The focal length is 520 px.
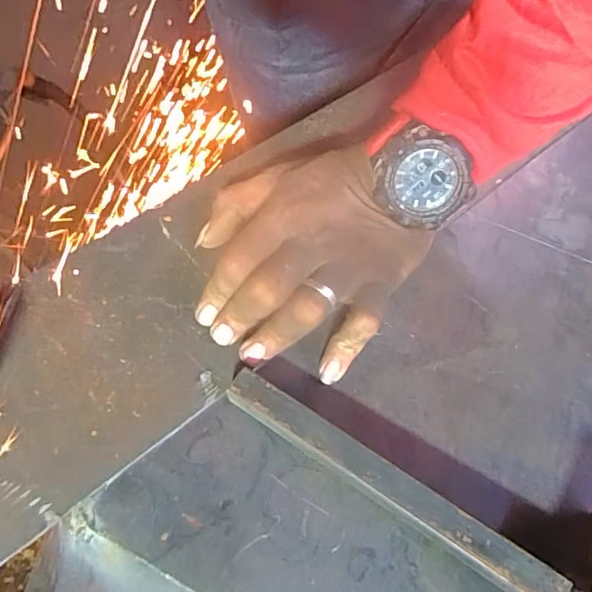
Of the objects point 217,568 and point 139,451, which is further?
point 139,451

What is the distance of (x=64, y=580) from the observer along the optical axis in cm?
24.2

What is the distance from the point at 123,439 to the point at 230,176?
0.186 metres

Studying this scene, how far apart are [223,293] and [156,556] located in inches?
5.17

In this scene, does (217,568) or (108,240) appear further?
(108,240)

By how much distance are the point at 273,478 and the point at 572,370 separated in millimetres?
176

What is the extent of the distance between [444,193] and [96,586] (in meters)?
0.261

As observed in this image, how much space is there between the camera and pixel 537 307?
31.0 cm

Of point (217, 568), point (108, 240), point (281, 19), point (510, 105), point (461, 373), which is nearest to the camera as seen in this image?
point (217, 568)

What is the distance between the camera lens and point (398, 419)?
0.270m

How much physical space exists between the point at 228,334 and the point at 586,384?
197mm

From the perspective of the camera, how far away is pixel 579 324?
30.3cm

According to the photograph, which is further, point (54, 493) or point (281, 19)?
point (281, 19)

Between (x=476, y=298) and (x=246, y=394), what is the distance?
15.2 cm

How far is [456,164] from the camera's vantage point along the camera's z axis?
27.6cm

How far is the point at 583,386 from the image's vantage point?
0.282 metres

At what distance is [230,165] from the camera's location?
1.188ft

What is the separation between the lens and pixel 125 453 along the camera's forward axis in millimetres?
254

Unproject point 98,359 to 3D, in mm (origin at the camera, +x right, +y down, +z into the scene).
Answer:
(-106, 34, 281)

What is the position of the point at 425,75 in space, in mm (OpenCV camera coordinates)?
(67, -114, 275)

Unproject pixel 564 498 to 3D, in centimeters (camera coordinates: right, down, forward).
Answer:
(13.0, 9.8, 24.7)

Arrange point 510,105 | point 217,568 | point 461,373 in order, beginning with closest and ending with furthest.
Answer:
point 217,568
point 510,105
point 461,373

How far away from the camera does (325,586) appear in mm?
225
